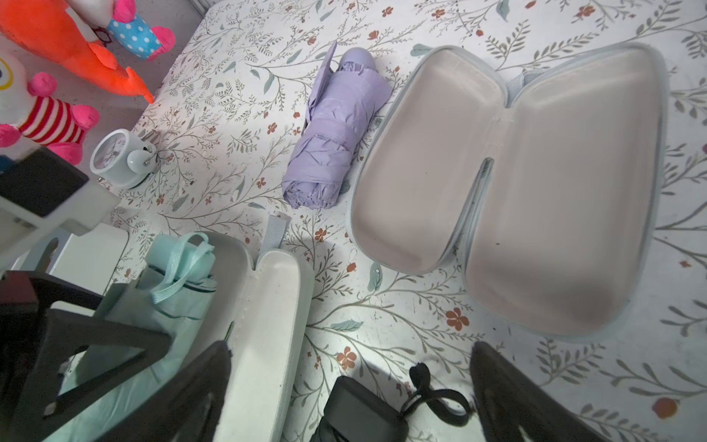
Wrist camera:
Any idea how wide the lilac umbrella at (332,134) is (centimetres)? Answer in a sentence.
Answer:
Measured across, the lilac umbrella at (332,134) comes to 6.5 centimetres.
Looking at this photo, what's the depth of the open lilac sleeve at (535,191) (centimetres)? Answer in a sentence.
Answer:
Along the camera's viewing axis, the open lilac sleeve at (535,191) is 18.6 centimetres out.
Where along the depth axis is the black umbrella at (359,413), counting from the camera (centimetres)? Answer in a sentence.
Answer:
Relative to the camera, the black umbrella at (359,413) sits at a depth of 15.8 centimetres.
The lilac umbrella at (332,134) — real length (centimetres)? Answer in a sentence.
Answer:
At its longest, the lilac umbrella at (332,134) measures roughly 17.1 centimetres.
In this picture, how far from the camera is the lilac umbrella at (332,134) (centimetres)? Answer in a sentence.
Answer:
The lilac umbrella at (332,134) lies at roughly 23.1 centimetres from the camera.
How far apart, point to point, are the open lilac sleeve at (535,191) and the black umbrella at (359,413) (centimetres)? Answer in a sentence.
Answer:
The 3D distance between the open lilac sleeve at (535,191) and the black umbrella at (359,413) comes to 19.2 centimetres.
